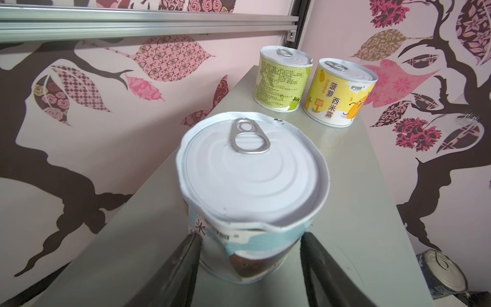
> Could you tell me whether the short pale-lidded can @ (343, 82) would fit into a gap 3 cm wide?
No.
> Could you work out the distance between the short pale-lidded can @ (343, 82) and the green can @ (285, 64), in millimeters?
71 mm.
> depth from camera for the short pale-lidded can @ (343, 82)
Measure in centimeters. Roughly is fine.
20 cm.
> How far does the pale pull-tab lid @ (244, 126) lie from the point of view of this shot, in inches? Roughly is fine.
5 in.
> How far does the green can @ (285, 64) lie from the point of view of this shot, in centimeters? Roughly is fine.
21 cm.
